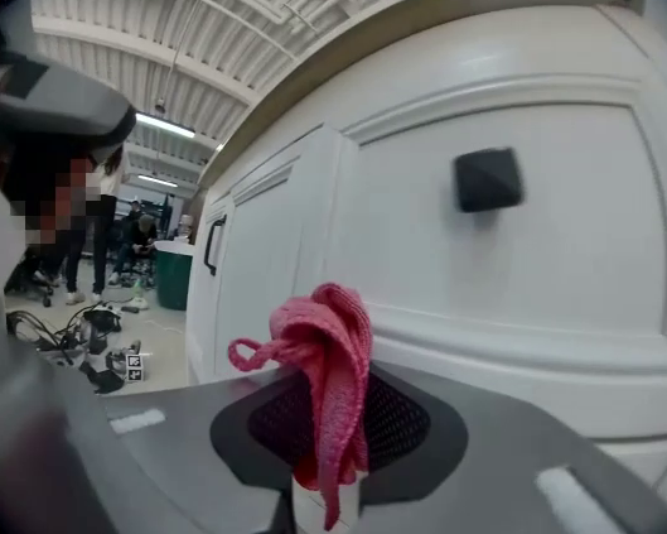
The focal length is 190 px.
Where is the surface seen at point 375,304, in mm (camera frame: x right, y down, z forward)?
(26, 24, 116)

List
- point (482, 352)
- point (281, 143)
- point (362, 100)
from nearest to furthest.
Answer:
point (482, 352), point (362, 100), point (281, 143)

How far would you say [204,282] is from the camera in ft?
1.37

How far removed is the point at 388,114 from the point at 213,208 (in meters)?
0.53

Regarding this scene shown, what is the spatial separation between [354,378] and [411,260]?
0.07 meters

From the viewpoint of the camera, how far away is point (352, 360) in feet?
0.29

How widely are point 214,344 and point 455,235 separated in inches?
16.33

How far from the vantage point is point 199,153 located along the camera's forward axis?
119.39 inches

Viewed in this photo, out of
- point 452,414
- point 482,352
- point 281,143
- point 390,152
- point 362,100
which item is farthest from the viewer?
point 281,143

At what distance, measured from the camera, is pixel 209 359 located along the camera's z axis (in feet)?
1.14

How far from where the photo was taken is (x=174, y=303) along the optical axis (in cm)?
154.3

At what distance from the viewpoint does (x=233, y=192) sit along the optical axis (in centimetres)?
35.6

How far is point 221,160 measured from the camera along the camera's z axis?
1.395 feet

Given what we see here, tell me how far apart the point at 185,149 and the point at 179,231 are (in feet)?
5.15

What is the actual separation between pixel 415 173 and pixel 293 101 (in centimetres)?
26.3

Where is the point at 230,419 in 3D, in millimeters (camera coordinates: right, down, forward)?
(-35, 51, 49)

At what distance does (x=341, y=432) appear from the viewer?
8.2cm

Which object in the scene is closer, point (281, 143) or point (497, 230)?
point (497, 230)

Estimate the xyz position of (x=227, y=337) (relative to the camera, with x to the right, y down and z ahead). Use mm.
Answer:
(-177, 116, 285)

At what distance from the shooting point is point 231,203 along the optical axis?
353mm

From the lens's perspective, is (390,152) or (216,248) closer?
(390,152)

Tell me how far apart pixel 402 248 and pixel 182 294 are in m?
2.10

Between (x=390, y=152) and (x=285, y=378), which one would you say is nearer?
(x=285, y=378)
